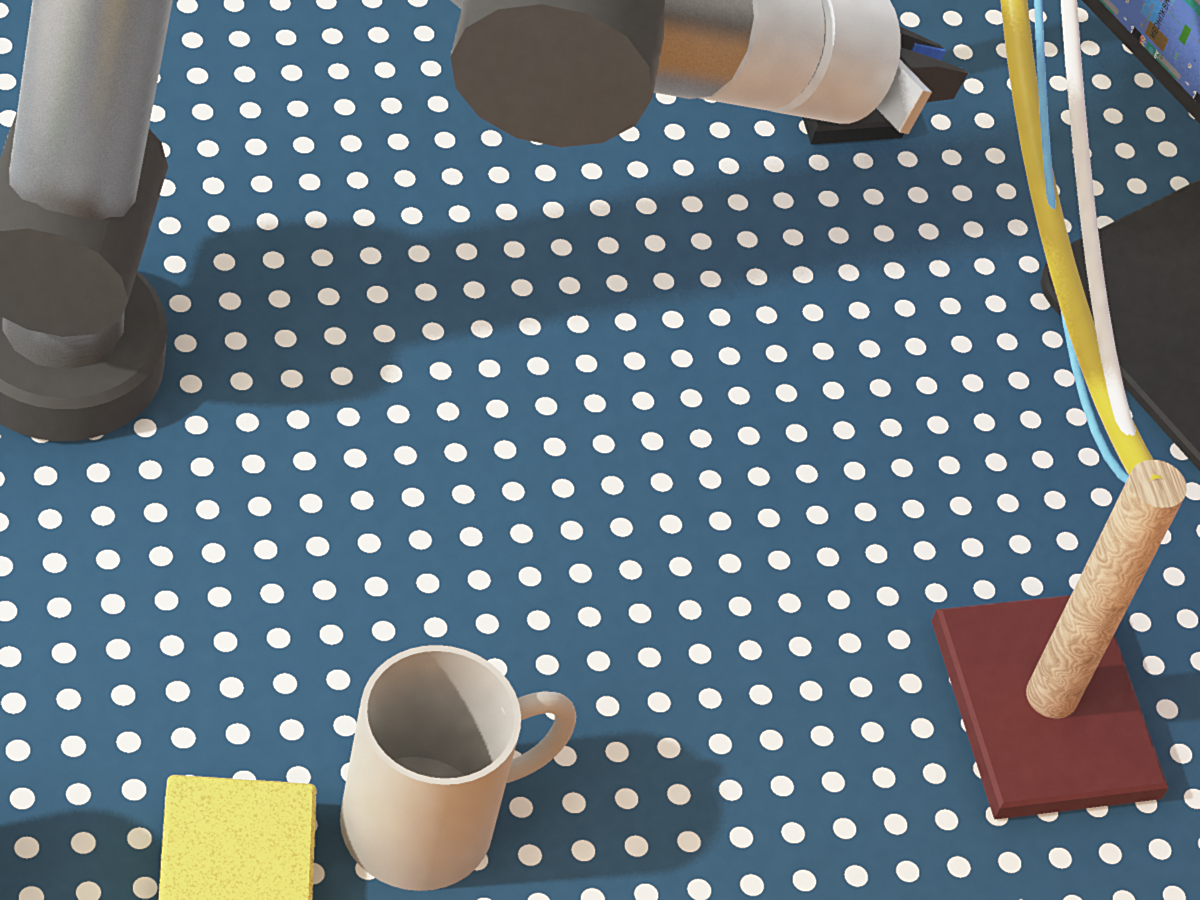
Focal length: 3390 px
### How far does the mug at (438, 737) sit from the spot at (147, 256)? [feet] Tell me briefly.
I get 1.1 feet.

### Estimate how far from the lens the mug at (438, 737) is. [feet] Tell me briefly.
Its depth is about 5.2 feet.

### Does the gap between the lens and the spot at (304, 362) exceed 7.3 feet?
no

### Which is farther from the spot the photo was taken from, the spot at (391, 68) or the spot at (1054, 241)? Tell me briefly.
That would be the spot at (391, 68).

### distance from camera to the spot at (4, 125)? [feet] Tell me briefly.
The spot at (4, 125) sits about 5.9 feet away.

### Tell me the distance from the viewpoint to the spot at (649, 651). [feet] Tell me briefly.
Estimated at 5.5 feet.

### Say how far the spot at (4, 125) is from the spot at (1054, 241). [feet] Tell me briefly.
Roughly 1.9 feet.

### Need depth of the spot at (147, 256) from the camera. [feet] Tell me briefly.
Roughly 5.8 feet from the viewpoint.

